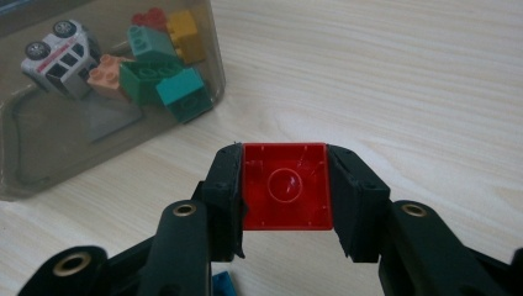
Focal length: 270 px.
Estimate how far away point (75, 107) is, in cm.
23.8
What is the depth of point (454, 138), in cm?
19.2
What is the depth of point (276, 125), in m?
0.213
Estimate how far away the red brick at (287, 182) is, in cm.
9.6
